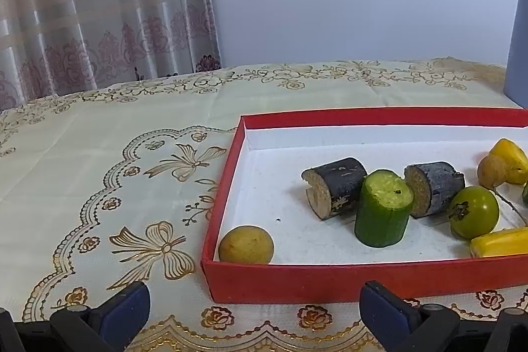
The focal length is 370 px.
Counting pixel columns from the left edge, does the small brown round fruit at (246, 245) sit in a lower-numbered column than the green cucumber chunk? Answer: Yes
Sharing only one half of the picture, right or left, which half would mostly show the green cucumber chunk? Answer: Right
